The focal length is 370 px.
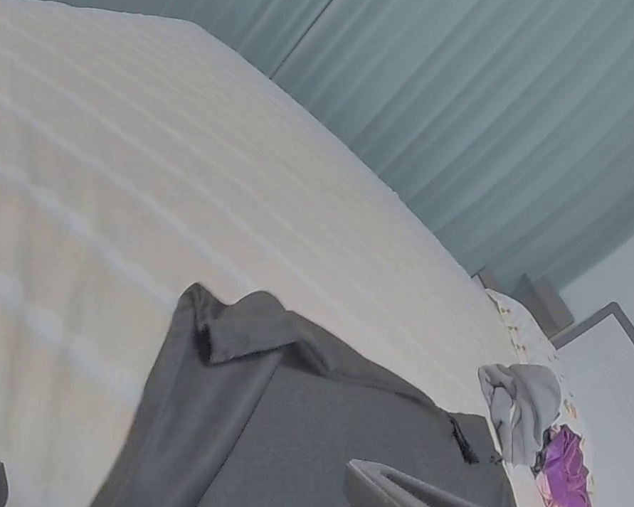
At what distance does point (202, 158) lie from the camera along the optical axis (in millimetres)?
416

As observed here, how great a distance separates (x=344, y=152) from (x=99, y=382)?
1.091 meters

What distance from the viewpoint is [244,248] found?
0.354m

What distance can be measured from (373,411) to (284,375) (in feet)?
0.382

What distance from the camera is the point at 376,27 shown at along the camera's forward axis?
4.499 ft

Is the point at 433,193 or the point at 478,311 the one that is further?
the point at 433,193

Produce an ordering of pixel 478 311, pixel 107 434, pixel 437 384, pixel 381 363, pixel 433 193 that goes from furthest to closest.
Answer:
pixel 433 193, pixel 478 311, pixel 437 384, pixel 381 363, pixel 107 434

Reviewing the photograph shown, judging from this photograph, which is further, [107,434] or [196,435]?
[196,435]

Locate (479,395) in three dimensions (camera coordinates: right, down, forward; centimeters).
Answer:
(30.9, 24.4, 66.0)

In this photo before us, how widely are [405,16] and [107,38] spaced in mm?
1216

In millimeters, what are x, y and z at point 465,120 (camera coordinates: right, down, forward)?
(627, -534, 1531)

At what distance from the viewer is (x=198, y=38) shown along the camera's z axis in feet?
3.179

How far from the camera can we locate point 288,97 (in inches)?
46.85

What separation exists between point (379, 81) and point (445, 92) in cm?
26.7

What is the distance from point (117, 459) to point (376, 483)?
0.130 metres

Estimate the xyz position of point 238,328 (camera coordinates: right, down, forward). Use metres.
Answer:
(-0.049, 0.048, 0.229)

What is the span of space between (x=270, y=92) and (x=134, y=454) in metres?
1.049

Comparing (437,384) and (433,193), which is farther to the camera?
(433,193)

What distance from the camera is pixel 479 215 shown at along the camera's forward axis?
172.8 cm

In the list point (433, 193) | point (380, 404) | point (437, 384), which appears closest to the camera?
point (380, 404)

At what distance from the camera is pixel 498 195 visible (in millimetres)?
1677

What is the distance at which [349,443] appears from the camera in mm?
286

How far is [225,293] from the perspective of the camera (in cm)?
28.8
